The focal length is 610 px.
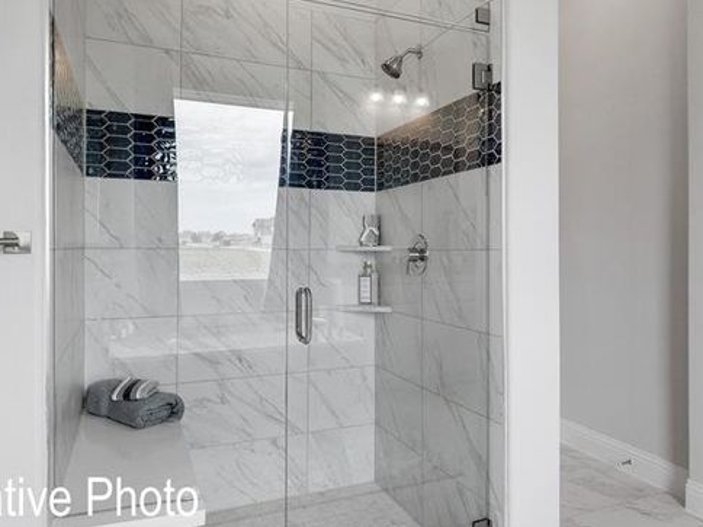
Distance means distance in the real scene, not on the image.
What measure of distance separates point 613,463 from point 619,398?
0.33 m

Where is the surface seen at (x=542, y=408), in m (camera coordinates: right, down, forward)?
(0.63, 0.47, 1.95)

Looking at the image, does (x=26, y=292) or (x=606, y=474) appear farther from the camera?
(x=606, y=474)

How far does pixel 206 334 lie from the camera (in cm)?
203

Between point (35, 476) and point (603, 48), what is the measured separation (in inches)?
120

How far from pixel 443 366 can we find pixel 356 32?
1.19m

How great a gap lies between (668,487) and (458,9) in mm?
2262

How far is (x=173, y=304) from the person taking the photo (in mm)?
2020

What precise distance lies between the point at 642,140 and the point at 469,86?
50.7 inches

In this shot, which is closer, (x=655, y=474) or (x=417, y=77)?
(x=417, y=77)

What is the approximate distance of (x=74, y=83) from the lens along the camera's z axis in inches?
72.4

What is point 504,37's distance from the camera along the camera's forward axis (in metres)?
1.90

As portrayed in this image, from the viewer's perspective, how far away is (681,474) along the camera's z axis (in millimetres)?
2620

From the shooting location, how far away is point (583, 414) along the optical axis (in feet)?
10.7

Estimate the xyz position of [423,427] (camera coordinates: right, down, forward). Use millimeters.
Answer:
(268, 592, 2207)

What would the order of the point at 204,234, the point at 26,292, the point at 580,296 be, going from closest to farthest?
the point at 26,292, the point at 204,234, the point at 580,296

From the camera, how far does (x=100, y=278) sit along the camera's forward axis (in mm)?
2021

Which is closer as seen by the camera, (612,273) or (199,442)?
(199,442)

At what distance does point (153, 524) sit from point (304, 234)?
0.94 meters

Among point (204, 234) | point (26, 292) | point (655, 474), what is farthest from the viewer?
point (655, 474)

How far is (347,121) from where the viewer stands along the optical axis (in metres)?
2.09

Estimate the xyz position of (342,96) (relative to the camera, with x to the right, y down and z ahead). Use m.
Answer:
(-0.02, -0.56, 2.04)

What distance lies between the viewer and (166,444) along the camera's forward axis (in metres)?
1.91
